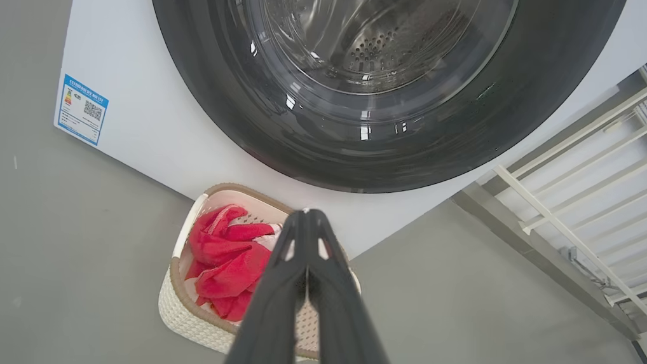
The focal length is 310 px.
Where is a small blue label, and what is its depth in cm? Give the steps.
Position in the image: (84, 105)
Opposite edges: (61, 99), (103, 121)
Size in the image = √((103 − 61)² + (121 − 99)²) = 47 px
Real size ≈ 7.4 cm
Depth = focal length × real size ÷ size in the image = 310 × 7.4 ÷ 47 = 48.8 cm
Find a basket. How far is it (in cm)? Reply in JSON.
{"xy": [188, 319], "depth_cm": 39.7}
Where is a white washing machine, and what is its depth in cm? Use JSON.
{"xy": [329, 75], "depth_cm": 43.7}
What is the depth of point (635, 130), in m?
1.361
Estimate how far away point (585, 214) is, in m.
1.651
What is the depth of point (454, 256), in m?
1.238
